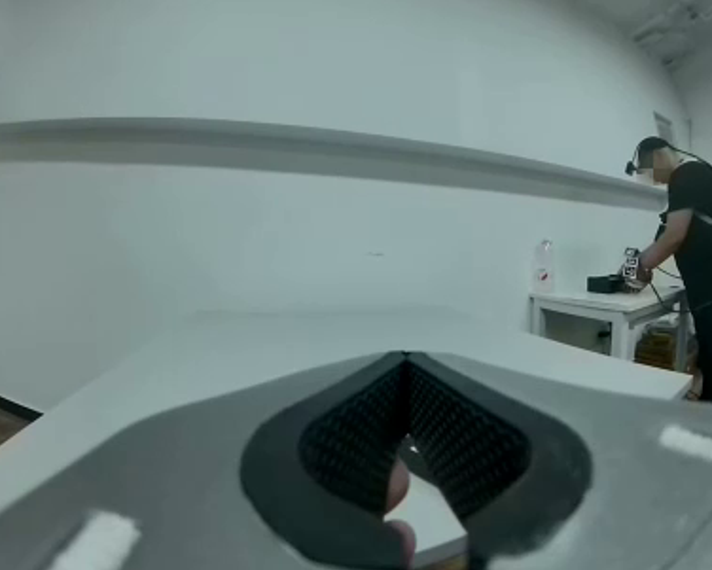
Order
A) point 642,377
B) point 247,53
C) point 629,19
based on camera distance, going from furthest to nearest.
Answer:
point 629,19 > point 247,53 > point 642,377

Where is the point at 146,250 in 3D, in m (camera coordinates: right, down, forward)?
(-0.854, -0.096, 1.065)

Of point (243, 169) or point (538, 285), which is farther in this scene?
point (538, 285)

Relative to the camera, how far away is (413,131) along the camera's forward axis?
1.039 meters

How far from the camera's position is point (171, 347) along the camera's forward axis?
666mm

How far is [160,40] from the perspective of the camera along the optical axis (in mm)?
821

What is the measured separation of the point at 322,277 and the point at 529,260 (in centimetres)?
106.2

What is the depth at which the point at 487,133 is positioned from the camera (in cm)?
109.0

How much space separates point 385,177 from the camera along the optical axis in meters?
1.175

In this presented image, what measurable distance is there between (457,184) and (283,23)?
1092 mm

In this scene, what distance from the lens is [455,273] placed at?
1.286 metres

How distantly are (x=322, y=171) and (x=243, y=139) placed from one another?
0.364 meters

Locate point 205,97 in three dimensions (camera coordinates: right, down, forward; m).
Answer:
(-0.611, -0.677, 0.898)

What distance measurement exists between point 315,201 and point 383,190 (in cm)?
29.8

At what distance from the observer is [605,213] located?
4.653ft

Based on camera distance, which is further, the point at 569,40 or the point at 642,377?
the point at 569,40

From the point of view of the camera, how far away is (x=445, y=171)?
1.215 m
